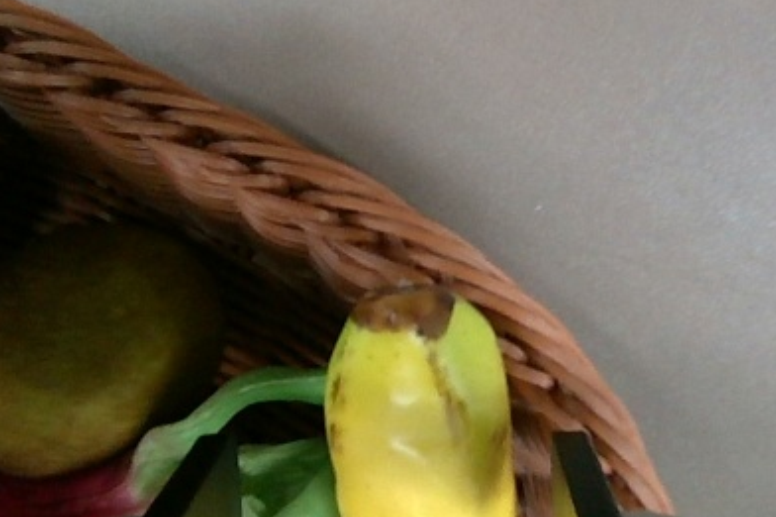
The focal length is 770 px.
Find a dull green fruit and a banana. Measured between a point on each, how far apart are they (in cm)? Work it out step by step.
Dull green fruit: pixel (72, 345), depth ≈ 17.9 cm
Banana: pixel (418, 482), depth ≈ 14.0 cm
Gap across the image ≈ 8.4 cm
Depth gap = 17.9 - 14.0 = 3.9 cm
Total distance = √(gap across the image² + depth gap²) = √(8.4² + 3.9²) = 9.3 cm
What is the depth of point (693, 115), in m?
0.219
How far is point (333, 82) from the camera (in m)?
0.226
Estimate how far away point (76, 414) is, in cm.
17.7
